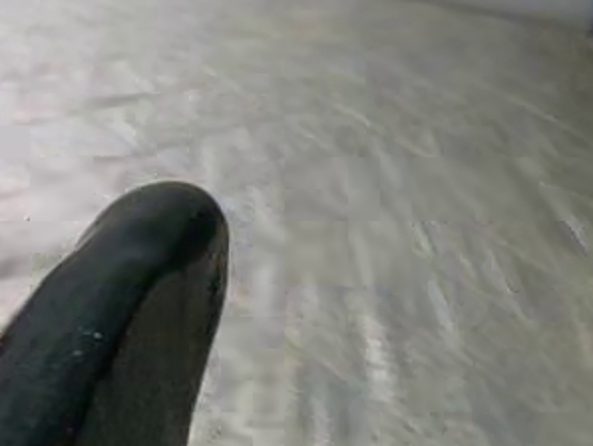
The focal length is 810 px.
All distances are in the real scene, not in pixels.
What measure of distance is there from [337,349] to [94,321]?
588 mm

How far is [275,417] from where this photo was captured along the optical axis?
0.58 meters

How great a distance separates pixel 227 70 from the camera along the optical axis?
1.02 meters

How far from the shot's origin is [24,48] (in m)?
0.97

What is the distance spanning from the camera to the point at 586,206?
0.92 metres

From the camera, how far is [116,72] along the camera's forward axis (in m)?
0.96

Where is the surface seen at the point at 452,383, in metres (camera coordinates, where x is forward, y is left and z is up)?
(0.643, -0.126, -0.129)

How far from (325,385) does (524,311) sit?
22.7cm

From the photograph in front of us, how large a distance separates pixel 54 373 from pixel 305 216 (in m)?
0.73

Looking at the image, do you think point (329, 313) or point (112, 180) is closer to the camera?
point (329, 313)

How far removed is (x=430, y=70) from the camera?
1160 mm

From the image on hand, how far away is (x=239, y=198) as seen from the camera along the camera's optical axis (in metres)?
0.80

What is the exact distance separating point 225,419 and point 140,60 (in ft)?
1.81

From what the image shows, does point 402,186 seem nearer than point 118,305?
No

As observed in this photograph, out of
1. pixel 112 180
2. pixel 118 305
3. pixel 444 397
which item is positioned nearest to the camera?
pixel 118 305

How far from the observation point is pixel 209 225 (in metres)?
0.10

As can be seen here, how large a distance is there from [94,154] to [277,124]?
8.49 inches

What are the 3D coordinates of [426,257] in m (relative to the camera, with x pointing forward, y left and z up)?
(0.778, -0.127, -0.034)

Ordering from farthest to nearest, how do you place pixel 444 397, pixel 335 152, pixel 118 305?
1. pixel 335 152
2. pixel 444 397
3. pixel 118 305

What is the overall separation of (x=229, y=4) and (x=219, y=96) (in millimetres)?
302

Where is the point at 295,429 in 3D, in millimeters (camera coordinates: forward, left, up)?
(578, -1, -144)

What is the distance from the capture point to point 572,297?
0.77 m
